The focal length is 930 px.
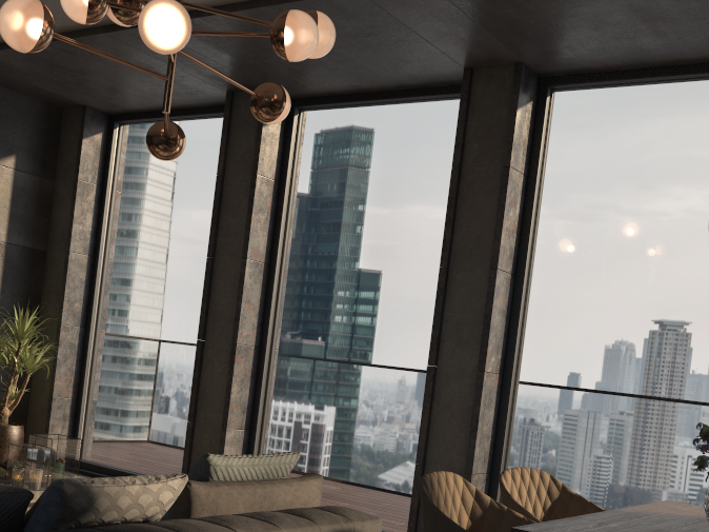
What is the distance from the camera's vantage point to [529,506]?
3.42m

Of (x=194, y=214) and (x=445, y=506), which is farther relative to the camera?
(x=194, y=214)

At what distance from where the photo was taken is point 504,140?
562 cm

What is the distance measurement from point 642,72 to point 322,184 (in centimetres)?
225

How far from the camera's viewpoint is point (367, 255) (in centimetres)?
635

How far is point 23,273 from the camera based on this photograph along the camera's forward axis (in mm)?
7626

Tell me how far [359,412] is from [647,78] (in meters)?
2.68

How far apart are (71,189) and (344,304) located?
9.21 feet

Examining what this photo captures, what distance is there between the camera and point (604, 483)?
5217mm

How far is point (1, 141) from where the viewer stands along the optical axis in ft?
24.4

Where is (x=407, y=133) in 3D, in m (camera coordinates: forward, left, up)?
(6.33, -0.35, 0.87)

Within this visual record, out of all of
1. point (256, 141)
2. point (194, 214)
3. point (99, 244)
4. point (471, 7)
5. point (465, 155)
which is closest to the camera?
point (471, 7)

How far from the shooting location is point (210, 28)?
564cm

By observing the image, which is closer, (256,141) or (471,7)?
(471,7)

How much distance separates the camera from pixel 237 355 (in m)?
6.48

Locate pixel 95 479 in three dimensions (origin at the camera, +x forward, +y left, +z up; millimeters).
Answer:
(2599, 747, -612)

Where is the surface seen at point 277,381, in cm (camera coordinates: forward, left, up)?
(661, 55, -83)

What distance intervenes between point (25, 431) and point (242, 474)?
16.5 feet

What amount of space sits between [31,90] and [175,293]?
1.97 metres

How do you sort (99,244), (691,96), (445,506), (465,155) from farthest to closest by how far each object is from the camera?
(99,244)
(465,155)
(691,96)
(445,506)

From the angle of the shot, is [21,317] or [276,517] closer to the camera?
[276,517]

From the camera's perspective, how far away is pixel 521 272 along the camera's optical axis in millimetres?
5670

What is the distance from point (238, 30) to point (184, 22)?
7.50 feet
